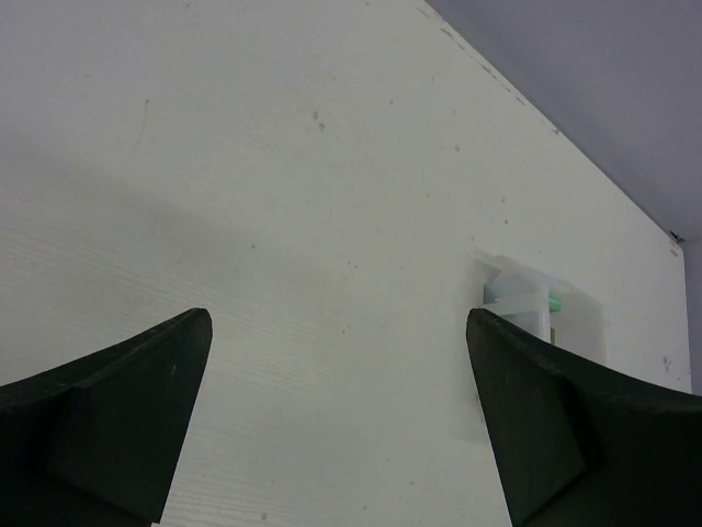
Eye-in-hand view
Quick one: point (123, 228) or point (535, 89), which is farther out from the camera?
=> point (535, 89)
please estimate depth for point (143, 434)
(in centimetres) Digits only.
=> 10.9
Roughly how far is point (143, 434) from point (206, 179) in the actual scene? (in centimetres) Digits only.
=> 23.4
